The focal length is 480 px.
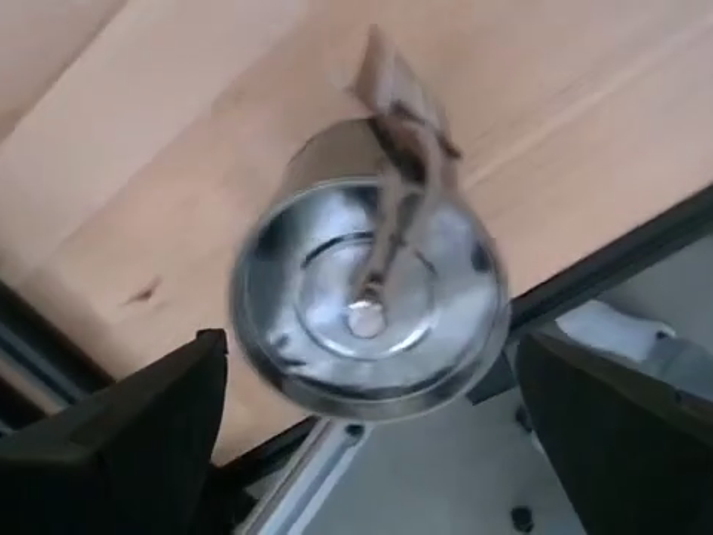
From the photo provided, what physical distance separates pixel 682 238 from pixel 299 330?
0.175 metres

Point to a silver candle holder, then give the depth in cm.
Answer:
(367, 297), 12.8 cm

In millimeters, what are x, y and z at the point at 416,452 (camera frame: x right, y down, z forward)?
(167, 522, 1358)

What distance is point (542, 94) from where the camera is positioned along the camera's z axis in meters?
0.190

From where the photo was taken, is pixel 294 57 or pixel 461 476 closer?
pixel 294 57

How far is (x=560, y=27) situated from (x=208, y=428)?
18.1cm

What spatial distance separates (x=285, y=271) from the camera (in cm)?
13.3

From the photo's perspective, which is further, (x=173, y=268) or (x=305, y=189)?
(x=173, y=268)

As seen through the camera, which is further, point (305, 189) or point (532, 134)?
point (532, 134)

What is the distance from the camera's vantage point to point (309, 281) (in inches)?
5.29

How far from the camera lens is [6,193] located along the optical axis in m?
0.213

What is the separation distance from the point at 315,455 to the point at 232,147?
15.4cm

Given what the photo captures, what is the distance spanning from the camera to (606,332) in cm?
102.1

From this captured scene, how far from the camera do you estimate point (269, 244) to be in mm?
127

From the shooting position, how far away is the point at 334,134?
0.191 metres

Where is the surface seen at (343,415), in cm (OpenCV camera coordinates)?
(-0.4, 4.6, 14.8)

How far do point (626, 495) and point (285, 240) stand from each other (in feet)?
0.298

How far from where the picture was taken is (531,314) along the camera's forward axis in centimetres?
23.4
